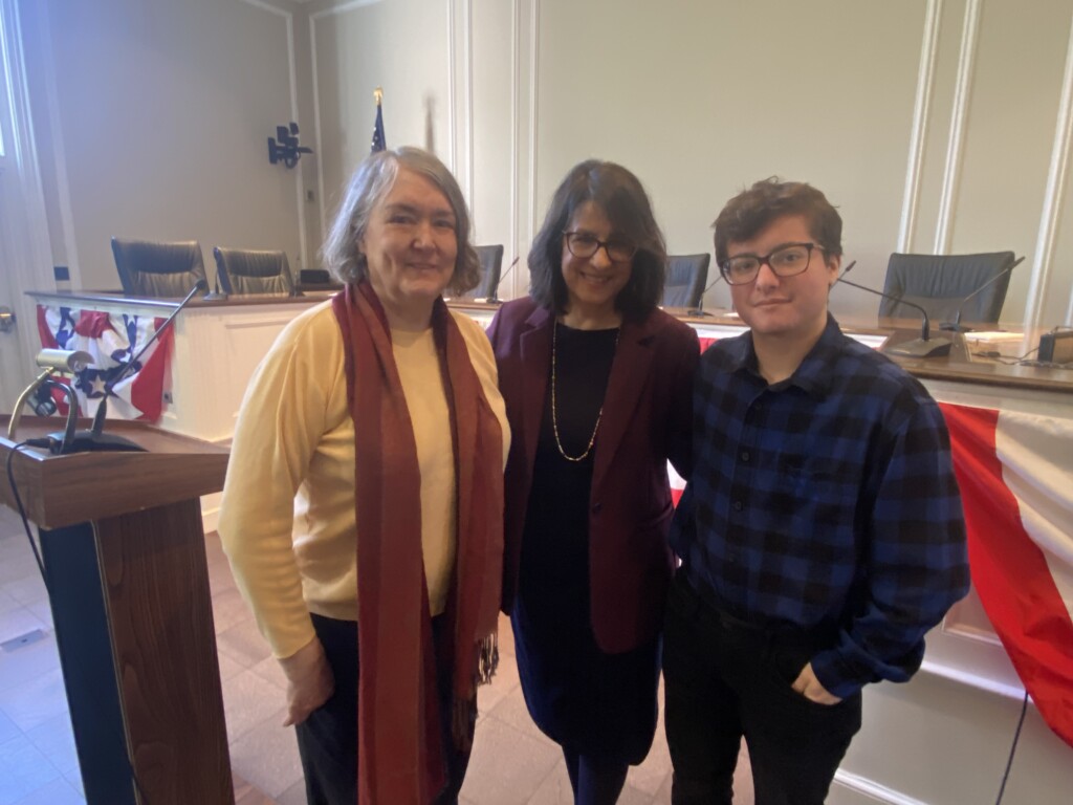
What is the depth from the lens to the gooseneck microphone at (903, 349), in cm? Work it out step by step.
Edges: (852, 260), (933, 357)
Real size across the view ≈ 30.6 cm
Size in pixels = √((933 − 852)² + (357 − 260)²) = 126 px
Focal length ≈ 630 px
Distance from the camera = focal length × real size ÷ size in pixels = 630 × 30.6 ÷ 126 = 153.0 cm
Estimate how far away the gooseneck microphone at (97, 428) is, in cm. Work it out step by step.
Edges: (203, 282), (52, 439)
Real size across the view ≈ 29.8 cm
Size in pixels = √((203 − 52)² + (439 − 282)²) = 218 px
Distance from the camera = focal length × real size ÷ size in pixels = 630 × 29.8 ÷ 218 = 86.1 cm
